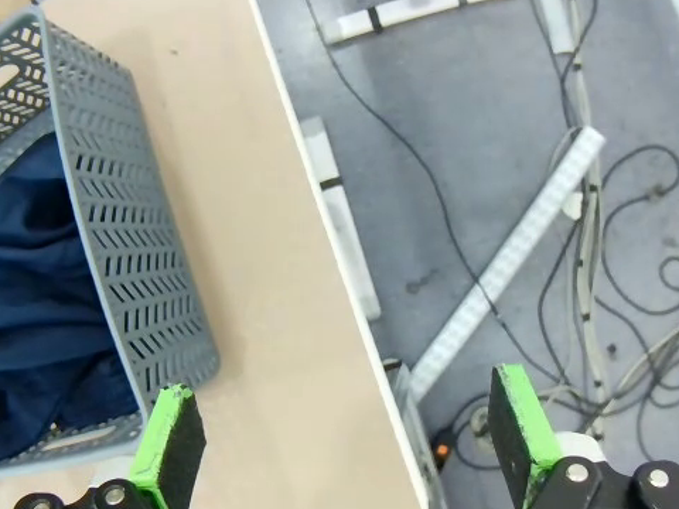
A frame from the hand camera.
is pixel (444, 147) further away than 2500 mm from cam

no

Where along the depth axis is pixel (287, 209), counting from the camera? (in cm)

38

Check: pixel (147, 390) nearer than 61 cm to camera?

yes

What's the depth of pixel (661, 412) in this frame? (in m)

1.13

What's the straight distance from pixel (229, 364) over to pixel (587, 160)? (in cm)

105

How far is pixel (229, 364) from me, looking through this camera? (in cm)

39

